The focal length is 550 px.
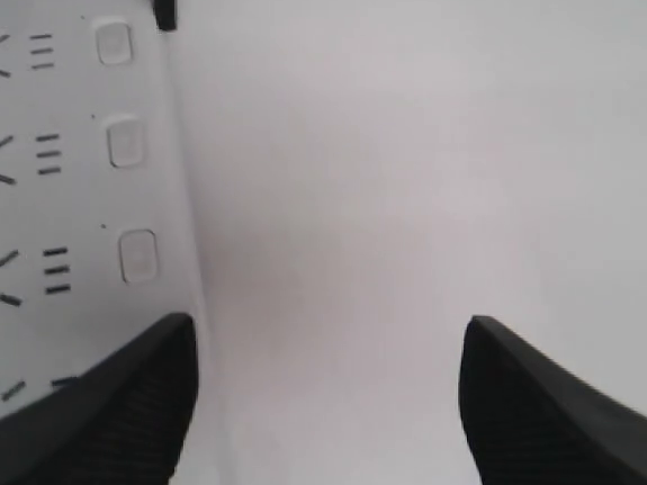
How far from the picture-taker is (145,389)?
0.091m

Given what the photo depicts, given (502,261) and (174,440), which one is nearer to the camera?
(174,440)

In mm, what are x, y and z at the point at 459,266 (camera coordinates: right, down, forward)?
(53, 9, 218)

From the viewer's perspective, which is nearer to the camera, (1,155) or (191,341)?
(191,341)

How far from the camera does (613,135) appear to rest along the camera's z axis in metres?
0.240

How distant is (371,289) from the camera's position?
21.2 cm

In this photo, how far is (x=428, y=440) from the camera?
0.654 ft

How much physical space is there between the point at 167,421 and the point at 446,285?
138mm

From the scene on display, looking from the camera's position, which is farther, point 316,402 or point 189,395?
point 316,402

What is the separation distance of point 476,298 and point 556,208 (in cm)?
5.2

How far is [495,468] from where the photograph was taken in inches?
4.01

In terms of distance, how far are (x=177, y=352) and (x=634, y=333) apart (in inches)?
7.25

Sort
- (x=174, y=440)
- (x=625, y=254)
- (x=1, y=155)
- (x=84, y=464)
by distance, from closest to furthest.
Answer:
(x=84, y=464)
(x=174, y=440)
(x=1, y=155)
(x=625, y=254)

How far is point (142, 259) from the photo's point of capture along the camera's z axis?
7.25 inches

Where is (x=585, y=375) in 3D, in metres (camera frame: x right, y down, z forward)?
(0.098, 0.049, 0.210)

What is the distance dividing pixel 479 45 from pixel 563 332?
12.8cm

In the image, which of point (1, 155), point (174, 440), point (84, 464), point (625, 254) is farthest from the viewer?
point (625, 254)

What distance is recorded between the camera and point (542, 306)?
0.216 m

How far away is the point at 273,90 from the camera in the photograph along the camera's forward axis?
0.761ft

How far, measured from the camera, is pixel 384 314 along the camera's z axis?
210mm

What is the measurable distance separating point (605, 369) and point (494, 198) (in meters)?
0.076

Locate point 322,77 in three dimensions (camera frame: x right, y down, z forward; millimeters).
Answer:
(0, -71, 236)

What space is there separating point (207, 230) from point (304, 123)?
0.060m
